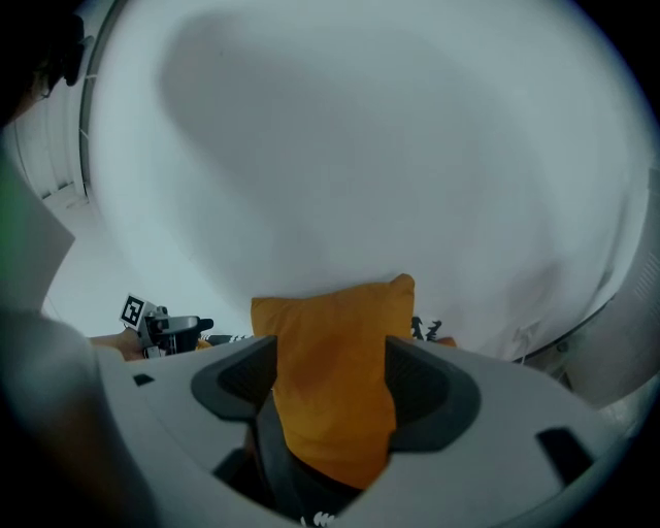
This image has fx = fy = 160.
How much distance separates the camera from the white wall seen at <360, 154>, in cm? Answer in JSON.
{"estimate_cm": 17.2}
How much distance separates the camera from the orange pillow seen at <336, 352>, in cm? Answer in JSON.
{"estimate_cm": 21.3}
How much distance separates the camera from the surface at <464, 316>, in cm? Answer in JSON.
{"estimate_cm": 26.3}
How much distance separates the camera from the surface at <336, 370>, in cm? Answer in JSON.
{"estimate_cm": 20.5}
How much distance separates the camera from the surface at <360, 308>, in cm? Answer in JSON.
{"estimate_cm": 22.0}
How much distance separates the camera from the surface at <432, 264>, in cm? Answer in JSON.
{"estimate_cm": 22.5}
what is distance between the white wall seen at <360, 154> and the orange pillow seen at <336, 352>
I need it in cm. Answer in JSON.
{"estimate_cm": 27.6}
